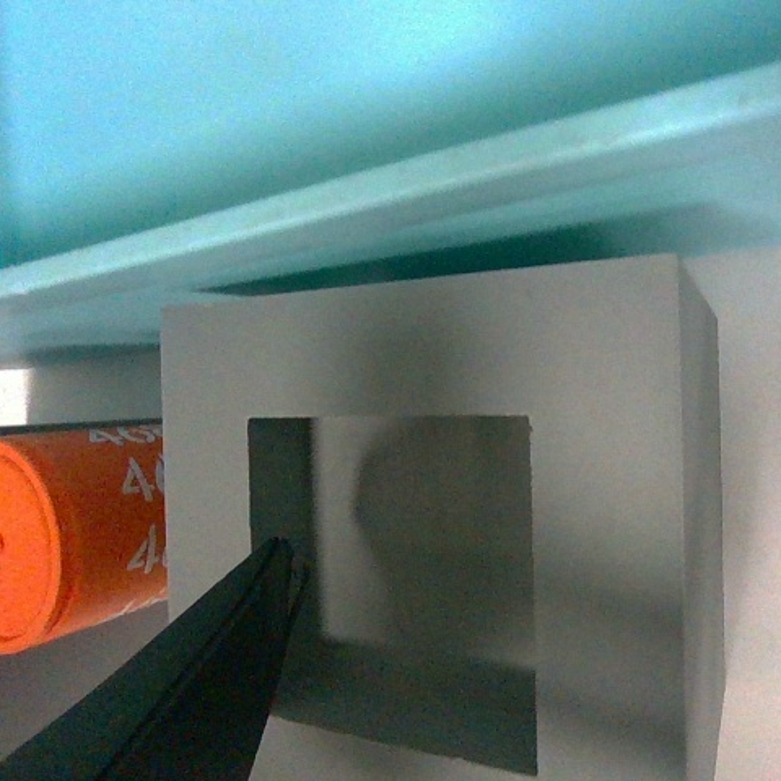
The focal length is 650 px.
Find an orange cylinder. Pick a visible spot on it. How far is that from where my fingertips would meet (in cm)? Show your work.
Where the fingertips would meet: pixel (527, 543), depth ≈ 10.0 cm
Orange cylinder: pixel (61, 554), depth ≈ 13.1 cm
Ahead = object depth - fingertip depth = 13.1 - 10.0 = 3.1 cm
Right of the fingertips ≈ -9.3 cm
Down from the fingertips ≈ 0.9 cm
Total distance = √(ahead² + right² + down²) = √(3.1² + (-9.3)² + 0.9²) = 9.8 cm
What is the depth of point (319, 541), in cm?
11.9
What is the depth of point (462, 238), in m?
0.101
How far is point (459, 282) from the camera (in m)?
0.093
